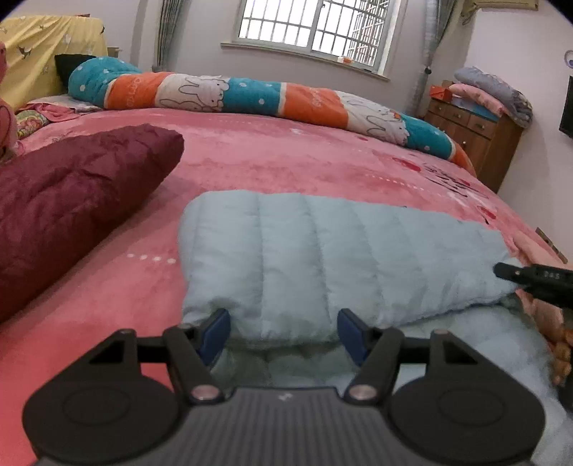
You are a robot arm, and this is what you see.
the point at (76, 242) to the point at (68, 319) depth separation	34 millimetres
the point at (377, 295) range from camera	178 millimetres
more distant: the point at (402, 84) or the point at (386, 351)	The point at (402, 84)
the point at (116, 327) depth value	178 millimetres
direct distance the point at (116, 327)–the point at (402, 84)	2578 millimetres
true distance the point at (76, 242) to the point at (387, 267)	279 millimetres
